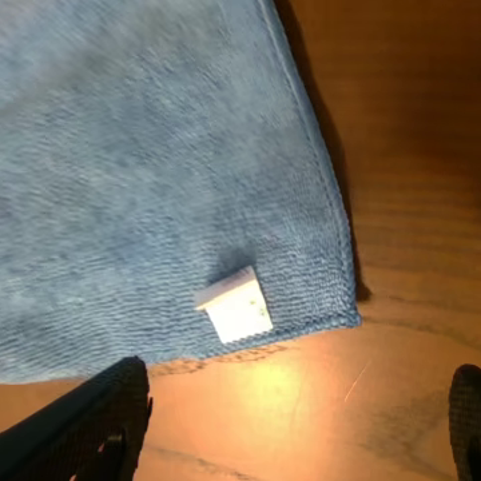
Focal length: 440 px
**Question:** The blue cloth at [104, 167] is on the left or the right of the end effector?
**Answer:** For the blue cloth at [104, 167], it's left.

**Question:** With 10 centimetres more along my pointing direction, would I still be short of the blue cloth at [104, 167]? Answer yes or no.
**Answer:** No

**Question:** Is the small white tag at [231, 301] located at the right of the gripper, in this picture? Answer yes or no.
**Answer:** No

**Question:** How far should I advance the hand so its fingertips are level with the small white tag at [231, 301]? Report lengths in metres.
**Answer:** 0.060 metres from the fingertips.

